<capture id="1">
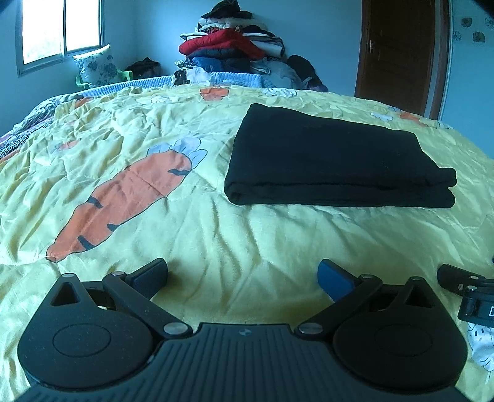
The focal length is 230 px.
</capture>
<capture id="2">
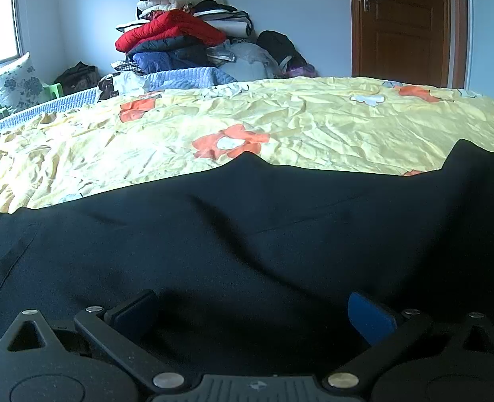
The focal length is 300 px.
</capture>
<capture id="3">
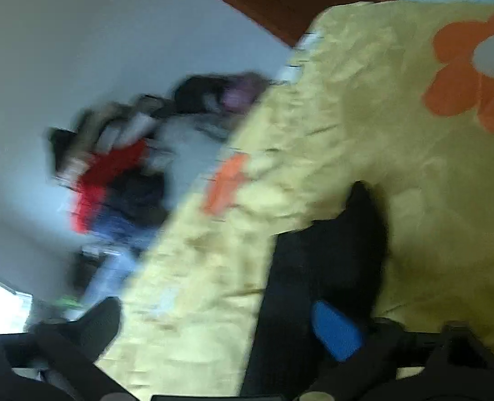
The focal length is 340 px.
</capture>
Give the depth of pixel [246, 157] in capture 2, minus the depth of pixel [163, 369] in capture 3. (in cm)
-5.2

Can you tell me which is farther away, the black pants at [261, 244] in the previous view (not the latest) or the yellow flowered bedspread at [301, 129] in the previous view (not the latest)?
yellow flowered bedspread

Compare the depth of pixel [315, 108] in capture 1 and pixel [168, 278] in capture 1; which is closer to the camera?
pixel [168, 278] in capture 1

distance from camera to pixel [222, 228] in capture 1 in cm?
17.5

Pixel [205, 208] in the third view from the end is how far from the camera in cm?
19.4

